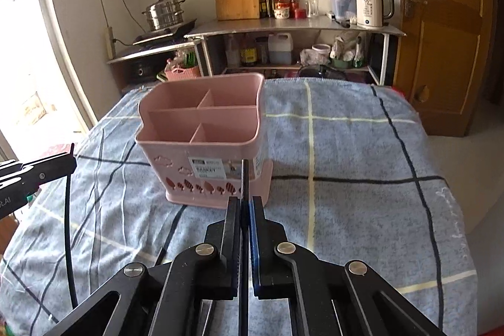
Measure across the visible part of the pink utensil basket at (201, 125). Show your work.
Physical span: about 17.0 cm
Edges: (196, 78), (209, 206)
Span in pixels = sqrt((209 - 196)^2 + (206 - 78)^2) = 129 px
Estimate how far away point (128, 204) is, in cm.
30.9
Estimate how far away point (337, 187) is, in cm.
28.6
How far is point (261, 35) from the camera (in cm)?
141.6
